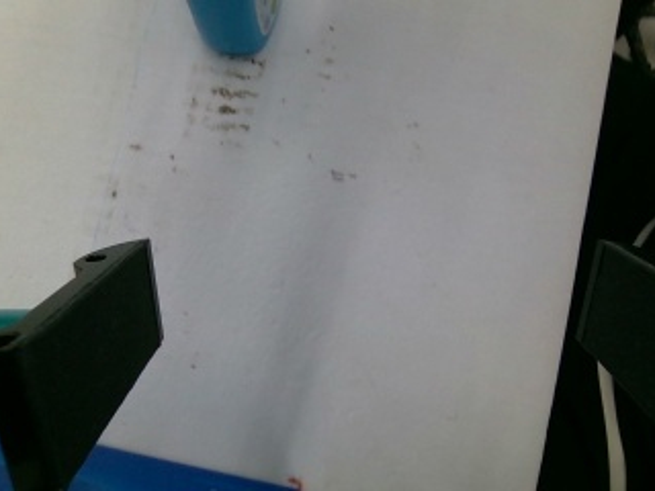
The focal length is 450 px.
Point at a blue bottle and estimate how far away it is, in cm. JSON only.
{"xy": [234, 21], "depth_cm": 24.4}
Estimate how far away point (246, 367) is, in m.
0.267
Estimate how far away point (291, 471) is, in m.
0.264
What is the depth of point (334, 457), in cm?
26.6
